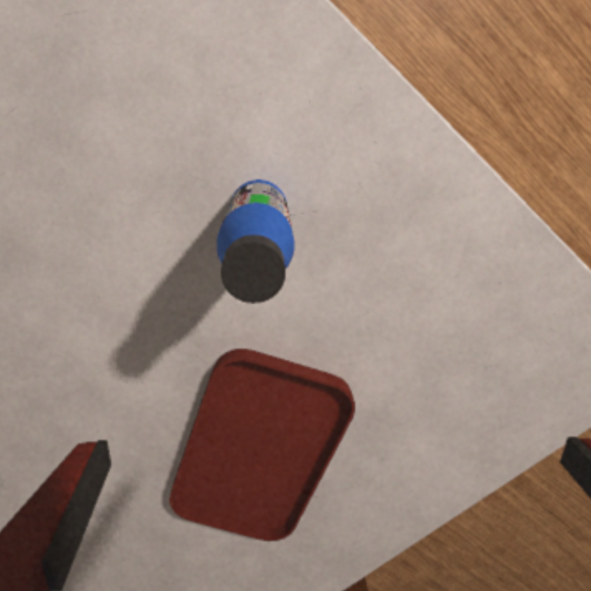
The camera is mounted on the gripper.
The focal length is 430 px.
side-to-side offset of the point at (547, 243) from fingertips
[a] right by 8 in
[b] left by 8 in
Answer:
a
Please estimate the fingertips' distance from the tray at pixel (259, 444).
[a] 13 in
[b] 6 in
Answer:
a
Is the bottle at pixel (254, 253) positioned to the left or right of the gripper in this frame?
[a] right
[b] left
Answer:
b
What advance is still needed to bring the fingertips level with the bottle at pixel (254, 253)?
[a] 4 in
[b] 1 in
[c] 2 in
Answer:
a
lateral delta fingertips to the point at (575, 354)
[a] right by 10 in
[b] left by 10 in
Answer:
a
Does the robot need to move its hand up or down, as its camera sees things, to point at the bottle at pixel (254, 253)?
[a] down
[b] up
Answer:
b
